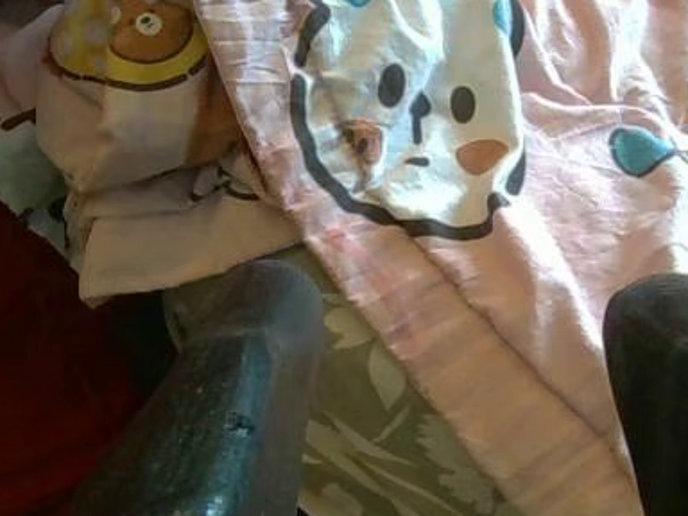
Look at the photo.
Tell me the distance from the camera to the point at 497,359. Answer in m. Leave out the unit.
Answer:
0.373
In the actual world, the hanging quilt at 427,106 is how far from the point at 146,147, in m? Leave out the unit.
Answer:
0.165
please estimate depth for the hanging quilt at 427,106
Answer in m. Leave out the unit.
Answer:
0.436
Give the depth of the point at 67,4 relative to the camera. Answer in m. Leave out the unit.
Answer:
0.464
